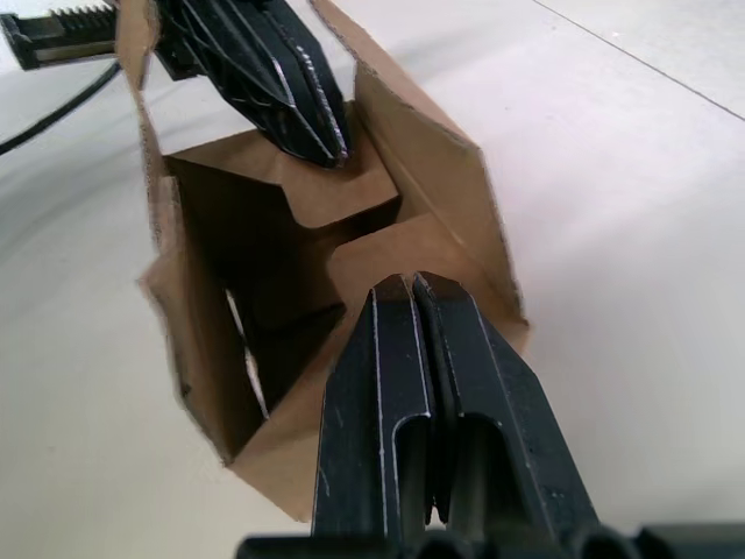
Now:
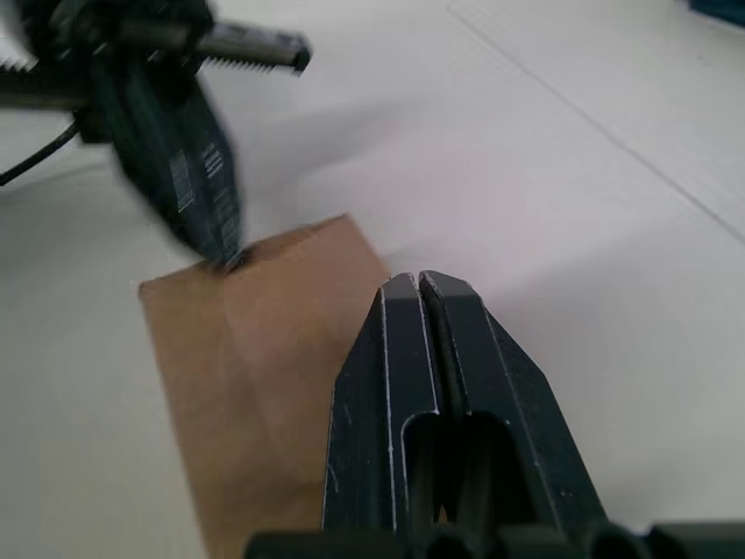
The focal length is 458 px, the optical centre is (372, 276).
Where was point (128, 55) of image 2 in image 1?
out of view
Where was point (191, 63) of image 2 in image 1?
out of view
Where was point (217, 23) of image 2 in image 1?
out of view
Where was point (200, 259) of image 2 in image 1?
moved
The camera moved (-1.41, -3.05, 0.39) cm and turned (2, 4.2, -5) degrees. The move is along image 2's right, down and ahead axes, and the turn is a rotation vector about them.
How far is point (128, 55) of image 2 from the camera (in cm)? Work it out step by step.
Match in image 1: out of view, so can't triangulate
Depth by eye ≈ 13.2 cm
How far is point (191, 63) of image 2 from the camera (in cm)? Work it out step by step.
Match in image 1: out of view, so can't triangulate
Depth by eye ≈ 14.5 cm
